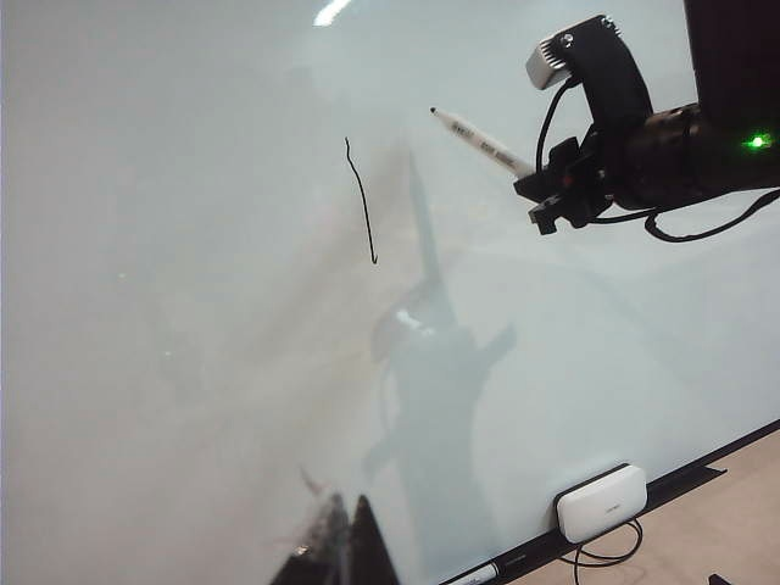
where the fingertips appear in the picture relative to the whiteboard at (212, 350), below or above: Below.
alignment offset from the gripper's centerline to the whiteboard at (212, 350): Left: 16.6cm / down: 21.1cm.
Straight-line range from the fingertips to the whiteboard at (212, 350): 44.2cm.
